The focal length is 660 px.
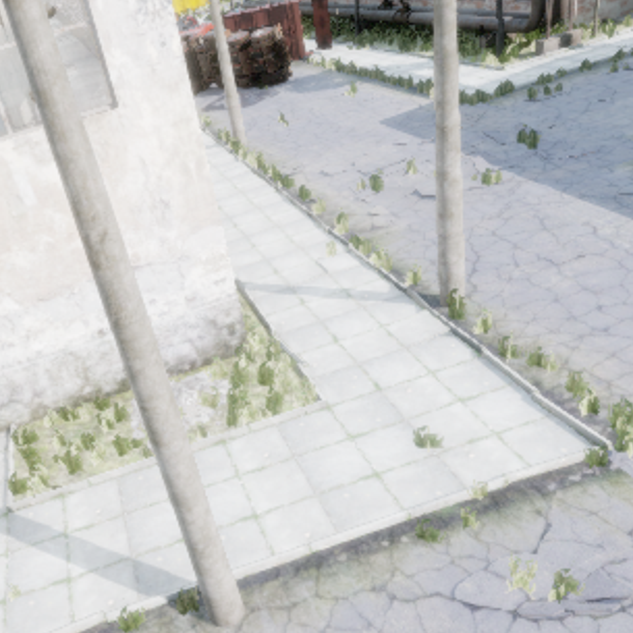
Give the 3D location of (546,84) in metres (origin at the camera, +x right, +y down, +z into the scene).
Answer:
(8.24, -8.48, 28.08)

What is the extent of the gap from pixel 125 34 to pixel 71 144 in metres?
6.54

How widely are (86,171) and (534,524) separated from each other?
24.2ft

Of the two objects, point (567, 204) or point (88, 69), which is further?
point (88, 69)

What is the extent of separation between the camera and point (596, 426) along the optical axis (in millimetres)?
10901

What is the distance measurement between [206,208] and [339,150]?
13914 mm

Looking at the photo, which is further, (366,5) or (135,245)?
(366,5)

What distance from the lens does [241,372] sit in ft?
42.9

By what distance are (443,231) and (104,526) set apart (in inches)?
336

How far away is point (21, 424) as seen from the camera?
1290 cm

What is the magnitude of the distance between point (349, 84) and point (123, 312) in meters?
31.1

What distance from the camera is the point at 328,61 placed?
39292 mm

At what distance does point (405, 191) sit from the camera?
2070cm

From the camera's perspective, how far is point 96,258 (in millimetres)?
5755

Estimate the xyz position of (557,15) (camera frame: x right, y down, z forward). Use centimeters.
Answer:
(977, -1254, 3235)

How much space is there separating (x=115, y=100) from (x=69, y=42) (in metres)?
29.9

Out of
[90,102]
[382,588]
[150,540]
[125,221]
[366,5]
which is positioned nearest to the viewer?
[382,588]

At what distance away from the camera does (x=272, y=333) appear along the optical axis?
575 inches

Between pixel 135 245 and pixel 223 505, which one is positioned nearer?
pixel 223 505

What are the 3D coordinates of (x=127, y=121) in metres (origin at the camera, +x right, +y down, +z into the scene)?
(-3.30, -3.31, 11.45)

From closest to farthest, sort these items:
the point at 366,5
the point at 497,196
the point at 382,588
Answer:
the point at 382,588 → the point at 497,196 → the point at 366,5

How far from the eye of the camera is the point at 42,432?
41.3ft

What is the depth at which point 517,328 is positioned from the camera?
13.6 meters
